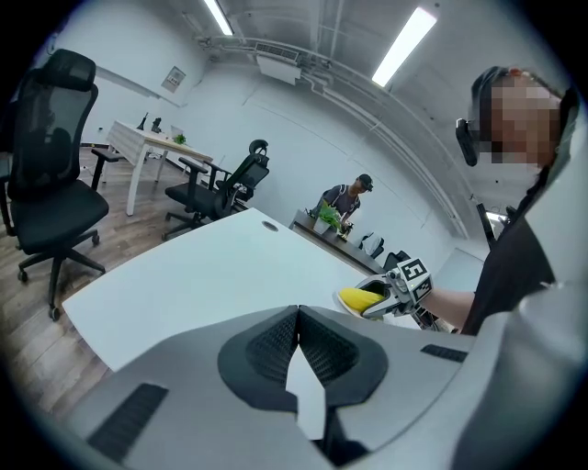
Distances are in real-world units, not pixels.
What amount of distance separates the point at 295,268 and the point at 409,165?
124.29 inches

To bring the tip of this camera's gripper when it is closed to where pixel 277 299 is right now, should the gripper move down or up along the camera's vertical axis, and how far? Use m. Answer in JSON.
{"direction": "down", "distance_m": 0.049}

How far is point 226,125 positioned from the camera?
234.6cm

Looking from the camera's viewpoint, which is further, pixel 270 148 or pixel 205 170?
pixel 270 148

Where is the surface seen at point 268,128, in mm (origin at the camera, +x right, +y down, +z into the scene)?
(-571, -2240, 2379)

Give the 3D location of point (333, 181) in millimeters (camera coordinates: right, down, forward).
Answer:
(726, -1127, 2622)

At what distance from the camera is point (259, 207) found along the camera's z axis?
9.322 feet

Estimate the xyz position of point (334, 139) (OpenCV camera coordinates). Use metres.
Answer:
(0.764, -1.960, 2.401)

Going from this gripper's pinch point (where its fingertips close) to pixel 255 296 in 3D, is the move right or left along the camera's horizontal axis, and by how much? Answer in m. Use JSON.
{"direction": "left", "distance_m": 0.070}

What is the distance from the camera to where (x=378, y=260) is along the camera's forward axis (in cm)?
299.8

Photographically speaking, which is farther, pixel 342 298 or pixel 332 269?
pixel 332 269

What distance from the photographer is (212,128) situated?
2.350 metres

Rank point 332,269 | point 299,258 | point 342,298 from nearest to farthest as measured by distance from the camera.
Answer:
1. point 342,298
2. point 299,258
3. point 332,269

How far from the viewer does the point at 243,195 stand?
2161 millimetres

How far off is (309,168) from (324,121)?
106.5 cm

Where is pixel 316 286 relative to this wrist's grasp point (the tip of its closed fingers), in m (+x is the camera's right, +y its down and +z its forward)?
(0.040, 0.066, 0.212)

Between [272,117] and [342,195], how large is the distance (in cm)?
232.6

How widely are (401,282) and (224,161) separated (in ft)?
11.165

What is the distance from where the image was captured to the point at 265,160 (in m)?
2.185

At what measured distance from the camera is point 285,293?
242 millimetres

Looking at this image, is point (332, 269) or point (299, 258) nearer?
point (299, 258)

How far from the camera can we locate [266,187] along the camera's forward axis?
107.08 inches

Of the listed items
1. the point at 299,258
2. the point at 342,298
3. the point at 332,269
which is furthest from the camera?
the point at 332,269

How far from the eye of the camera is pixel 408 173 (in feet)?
8.094

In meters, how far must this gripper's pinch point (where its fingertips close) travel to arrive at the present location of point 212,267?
0.161

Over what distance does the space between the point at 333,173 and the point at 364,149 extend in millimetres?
865

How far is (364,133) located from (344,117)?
0.541 m
